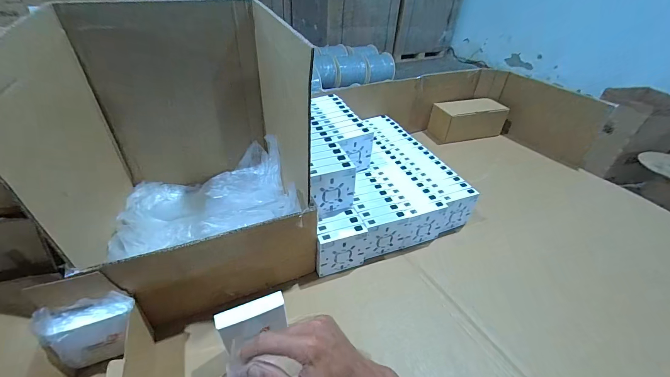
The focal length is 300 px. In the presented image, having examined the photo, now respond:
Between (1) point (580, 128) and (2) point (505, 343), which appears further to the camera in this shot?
(1) point (580, 128)

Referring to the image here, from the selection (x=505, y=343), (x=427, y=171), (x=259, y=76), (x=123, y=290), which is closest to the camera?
(x=123, y=290)

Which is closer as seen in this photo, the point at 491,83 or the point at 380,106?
the point at 380,106

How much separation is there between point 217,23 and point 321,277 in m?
0.469

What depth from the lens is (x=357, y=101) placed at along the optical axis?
0.821 metres

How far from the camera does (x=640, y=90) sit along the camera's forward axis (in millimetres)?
1711

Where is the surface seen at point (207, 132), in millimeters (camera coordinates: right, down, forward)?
(-261, -114, 621)

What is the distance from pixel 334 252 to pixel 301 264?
0.196ft

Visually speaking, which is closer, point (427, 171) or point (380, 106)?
point (427, 171)

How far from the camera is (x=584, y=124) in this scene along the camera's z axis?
2.892ft

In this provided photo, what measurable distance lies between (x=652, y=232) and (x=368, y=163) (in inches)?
28.47

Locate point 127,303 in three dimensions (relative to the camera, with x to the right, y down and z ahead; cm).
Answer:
(-25.6, 14.2, 37.4)

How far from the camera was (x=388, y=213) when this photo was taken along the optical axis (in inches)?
21.50

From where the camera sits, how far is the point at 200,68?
0.547 metres

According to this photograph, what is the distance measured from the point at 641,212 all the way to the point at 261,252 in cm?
91.4

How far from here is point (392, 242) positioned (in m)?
0.569

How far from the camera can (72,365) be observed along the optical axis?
1.212 feet

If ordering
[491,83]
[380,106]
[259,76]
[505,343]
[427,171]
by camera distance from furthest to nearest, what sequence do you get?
[491,83] → [380,106] → [427,171] → [259,76] → [505,343]

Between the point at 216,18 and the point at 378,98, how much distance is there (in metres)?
0.450

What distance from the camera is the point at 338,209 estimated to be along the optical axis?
53.9 centimetres

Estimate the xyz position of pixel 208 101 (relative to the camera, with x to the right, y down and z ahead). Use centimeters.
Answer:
(-24.4, -16.8, 58.4)

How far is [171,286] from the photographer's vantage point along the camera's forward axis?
415 millimetres

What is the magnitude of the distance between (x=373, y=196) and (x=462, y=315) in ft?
0.823
